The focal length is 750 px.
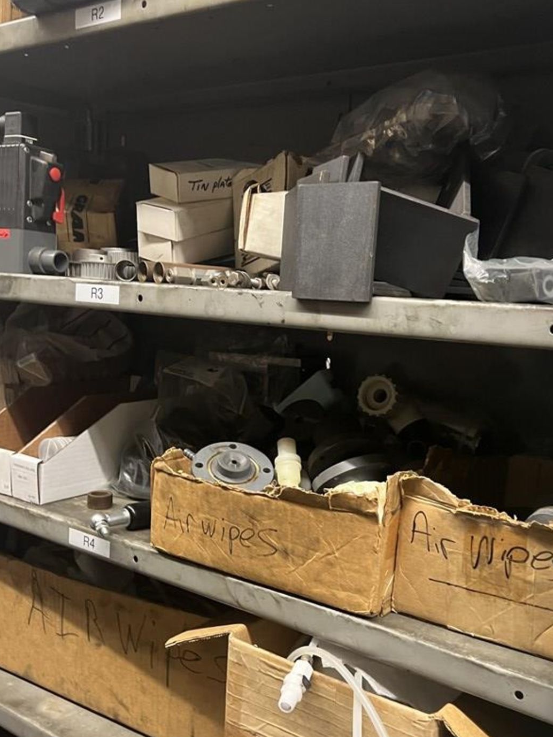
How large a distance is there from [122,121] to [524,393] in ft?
3.39

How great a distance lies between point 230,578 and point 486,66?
2.73 feet

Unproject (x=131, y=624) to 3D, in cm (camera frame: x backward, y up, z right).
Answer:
(-113, -40, -22)

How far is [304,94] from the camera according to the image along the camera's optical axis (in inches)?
52.7

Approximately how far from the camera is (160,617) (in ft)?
3.63

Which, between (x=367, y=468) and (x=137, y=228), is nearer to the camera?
(x=367, y=468)

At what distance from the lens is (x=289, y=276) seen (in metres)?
0.87

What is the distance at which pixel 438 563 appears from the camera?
793 mm

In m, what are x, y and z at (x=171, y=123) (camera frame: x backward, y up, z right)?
(-1.57, 0.50, -0.21)

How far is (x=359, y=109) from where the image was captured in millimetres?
1020

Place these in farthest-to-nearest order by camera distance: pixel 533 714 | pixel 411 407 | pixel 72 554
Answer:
1. pixel 72 554
2. pixel 411 407
3. pixel 533 714

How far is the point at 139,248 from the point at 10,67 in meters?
0.44

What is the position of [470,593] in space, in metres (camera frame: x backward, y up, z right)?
(-0.78, -0.24, 0.21)

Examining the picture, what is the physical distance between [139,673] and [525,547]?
2.25 feet

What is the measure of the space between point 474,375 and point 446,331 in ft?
1.60

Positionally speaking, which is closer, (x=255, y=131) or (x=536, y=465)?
(x=536, y=465)

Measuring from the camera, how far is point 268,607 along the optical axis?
88 centimetres

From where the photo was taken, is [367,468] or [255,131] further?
[255,131]

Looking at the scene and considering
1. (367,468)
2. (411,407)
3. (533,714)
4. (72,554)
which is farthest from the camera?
(72,554)

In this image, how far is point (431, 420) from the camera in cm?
110

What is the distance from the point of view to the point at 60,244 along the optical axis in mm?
1353

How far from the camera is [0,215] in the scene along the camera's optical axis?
1.20 m

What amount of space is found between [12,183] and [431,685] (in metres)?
0.95
